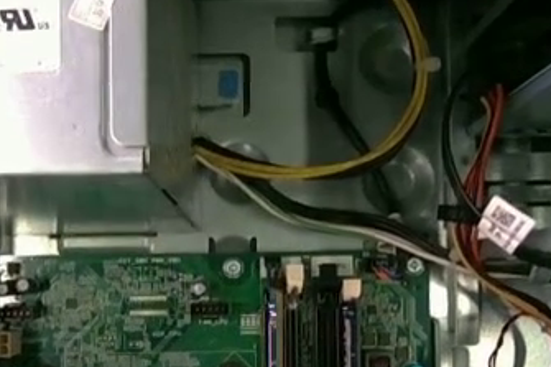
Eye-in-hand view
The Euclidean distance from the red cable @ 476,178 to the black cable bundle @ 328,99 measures 7.5 centimeters.
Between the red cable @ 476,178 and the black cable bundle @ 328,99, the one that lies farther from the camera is the black cable bundle.
